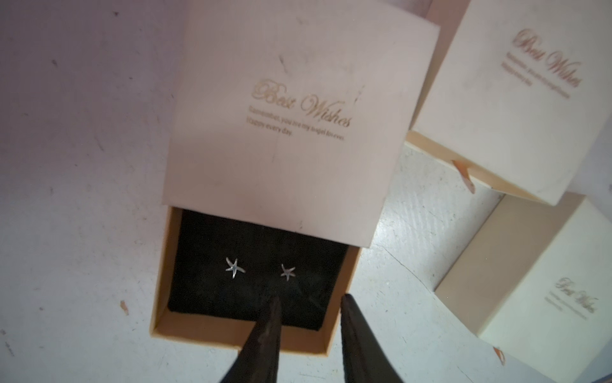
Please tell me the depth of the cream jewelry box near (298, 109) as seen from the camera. approximately 8.5 centimeters
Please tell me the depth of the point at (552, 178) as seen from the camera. approximately 10.5 centimeters
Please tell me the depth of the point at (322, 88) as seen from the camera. approximately 8.5 centimeters
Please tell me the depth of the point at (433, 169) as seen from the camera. approximately 13.5 centimeters
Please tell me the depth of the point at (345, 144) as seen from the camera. approximately 9.0 centimeters
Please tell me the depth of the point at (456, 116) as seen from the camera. approximately 9.3 centimeters
